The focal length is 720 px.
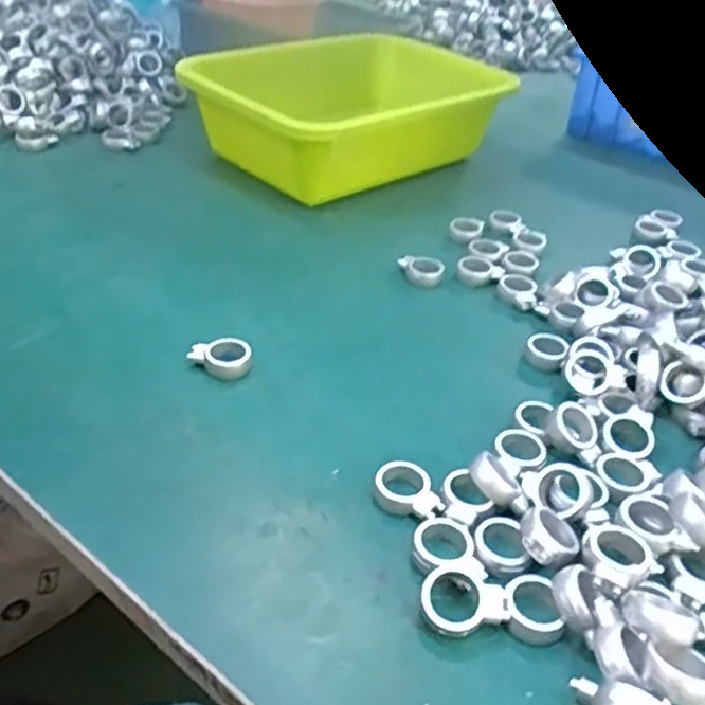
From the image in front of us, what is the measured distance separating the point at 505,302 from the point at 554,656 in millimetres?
254

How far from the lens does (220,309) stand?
0.445 m

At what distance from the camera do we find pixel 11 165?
584mm

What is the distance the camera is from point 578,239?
0.552 metres

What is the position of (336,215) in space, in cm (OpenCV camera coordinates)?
(-1.3, -11.0, 57.8)

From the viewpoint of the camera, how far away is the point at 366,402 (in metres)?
0.390

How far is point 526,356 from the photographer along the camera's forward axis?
0.427m

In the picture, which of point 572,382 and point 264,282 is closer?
point 572,382

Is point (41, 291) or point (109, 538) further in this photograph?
point (41, 291)

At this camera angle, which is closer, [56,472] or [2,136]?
[56,472]

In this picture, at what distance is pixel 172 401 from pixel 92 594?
77.1 cm

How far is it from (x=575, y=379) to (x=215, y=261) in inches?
9.99

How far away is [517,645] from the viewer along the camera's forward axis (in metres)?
0.280

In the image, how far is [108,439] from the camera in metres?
0.354

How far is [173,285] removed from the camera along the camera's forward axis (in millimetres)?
473

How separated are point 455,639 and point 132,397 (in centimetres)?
20.3

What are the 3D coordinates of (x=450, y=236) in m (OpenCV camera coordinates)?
(0.075, -0.088, 0.548)

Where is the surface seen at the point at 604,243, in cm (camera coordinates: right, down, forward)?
(19.4, -8.3, 55.3)

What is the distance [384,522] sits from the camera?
324mm

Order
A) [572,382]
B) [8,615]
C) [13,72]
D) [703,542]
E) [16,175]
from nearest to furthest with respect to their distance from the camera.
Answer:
[703,542] < [572,382] < [16,175] < [13,72] < [8,615]

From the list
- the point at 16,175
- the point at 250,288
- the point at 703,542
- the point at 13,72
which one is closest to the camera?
the point at 703,542

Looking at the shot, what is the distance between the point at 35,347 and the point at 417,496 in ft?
0.768

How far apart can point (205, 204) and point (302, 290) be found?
13.8cm
